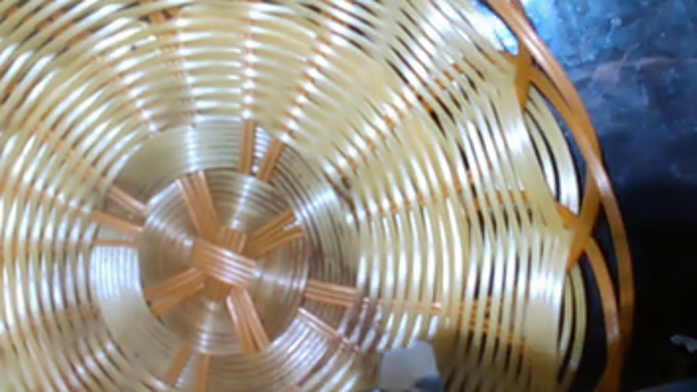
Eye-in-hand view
**Question:** Depth of the spot at pixel (540,361) from the viewer in cm? Answer in JSON.
**Answer:** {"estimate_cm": 21.5}

**Question:** Give the depth of the spot at pixel (300,365) relative to the camera. In cm, please. Answer in JSON.
**Answer:** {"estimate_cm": 25.0}

**Question:** So how far is the spot at pixel (442,50) from the spot at pixel (300,365) in cm? Answer in JSON.
**Answer:** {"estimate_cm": 9.6}

**Question:** How much is the distance from the spot at pixel (260,142) to the spot at pixel (652,6) in cm? Answer in JSON.
**Answer:** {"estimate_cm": 11.0}

**Question:** what is distance of the spot at pixel (477,152) to the camera
In cm, please. Answer in JSON.
**Answer:** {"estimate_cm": 22.3}

**Question:** How far is the spot at pixel (442,50) from me, looking through this camera in cm? Answer in JSON.
**Answer:** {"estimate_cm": 22.0}

**Question:** Guess how far the spot at pixel (652,6) is from the lens. In cm, please. Answer in JSON.
**Answer:** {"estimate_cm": 22.7}

